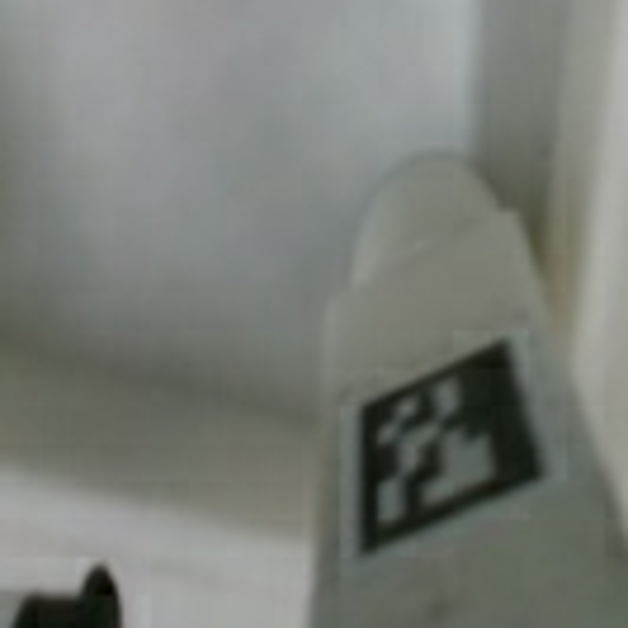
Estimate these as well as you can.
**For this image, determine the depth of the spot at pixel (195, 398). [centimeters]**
approx. 15.0cm

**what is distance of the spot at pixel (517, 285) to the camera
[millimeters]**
approx. 101mm

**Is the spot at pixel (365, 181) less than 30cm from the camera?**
yes

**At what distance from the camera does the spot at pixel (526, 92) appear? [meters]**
approx. 0.135m

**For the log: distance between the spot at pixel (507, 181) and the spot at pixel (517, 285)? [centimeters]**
approx. 4.1cm

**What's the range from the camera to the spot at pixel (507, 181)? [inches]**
approx. 5.5in

